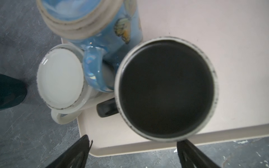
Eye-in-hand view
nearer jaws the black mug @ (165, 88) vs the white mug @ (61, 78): the black mug
